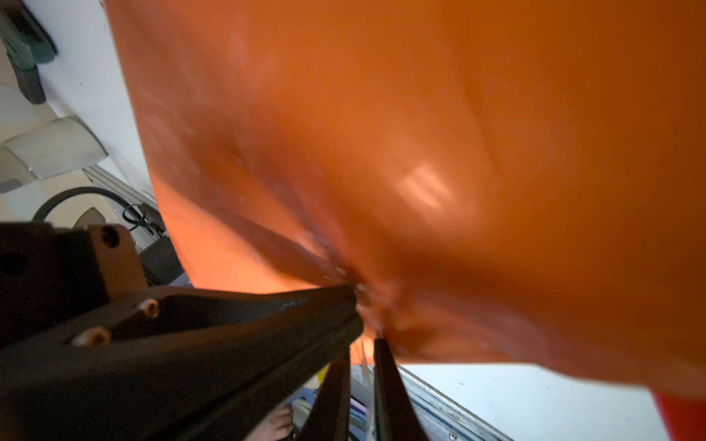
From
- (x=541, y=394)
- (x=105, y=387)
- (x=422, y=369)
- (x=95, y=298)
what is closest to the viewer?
(x=105, y=387)

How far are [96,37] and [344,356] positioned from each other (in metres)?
0.309

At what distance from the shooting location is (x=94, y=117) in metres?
0.320

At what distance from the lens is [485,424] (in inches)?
10.42

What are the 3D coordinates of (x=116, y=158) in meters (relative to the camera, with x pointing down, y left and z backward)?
(-0.081, 0.374, -0.376)

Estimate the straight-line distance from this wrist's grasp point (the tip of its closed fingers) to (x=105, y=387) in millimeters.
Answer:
71

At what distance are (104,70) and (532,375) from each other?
1.440 feet

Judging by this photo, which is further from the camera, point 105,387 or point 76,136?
point 76,136

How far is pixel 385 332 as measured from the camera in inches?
4.23

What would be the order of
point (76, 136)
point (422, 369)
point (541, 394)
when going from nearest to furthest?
point (541, 394)
point (422, 369)
point (76, 136)

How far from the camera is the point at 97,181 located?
464 mm

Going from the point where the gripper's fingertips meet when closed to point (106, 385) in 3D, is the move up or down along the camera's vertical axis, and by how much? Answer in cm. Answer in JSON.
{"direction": "up", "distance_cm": 2.3}

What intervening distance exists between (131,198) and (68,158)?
0.330 ft

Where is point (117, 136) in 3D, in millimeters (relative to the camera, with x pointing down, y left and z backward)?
(-96, 315, -318)

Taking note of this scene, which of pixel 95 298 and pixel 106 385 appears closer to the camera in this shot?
pixel 106 385

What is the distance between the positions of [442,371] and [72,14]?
1.444 feet

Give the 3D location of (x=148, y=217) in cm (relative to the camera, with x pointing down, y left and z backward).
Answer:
(0.4, 36.6, -42.3)

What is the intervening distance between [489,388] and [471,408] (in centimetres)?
6.3

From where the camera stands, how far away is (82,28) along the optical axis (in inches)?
8.21

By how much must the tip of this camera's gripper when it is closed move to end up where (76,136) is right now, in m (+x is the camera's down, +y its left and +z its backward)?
(-0.155, 0.401, -0.253)

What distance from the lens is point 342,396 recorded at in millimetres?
68

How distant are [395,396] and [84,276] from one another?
122 millimetres

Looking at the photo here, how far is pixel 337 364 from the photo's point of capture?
7.9cm

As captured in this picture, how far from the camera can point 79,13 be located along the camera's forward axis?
19.7 cm

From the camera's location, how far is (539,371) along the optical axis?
172 mm

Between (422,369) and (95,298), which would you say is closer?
(95,298)

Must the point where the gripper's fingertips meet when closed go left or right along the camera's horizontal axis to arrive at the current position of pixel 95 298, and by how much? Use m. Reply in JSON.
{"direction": "left", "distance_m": 0.101}
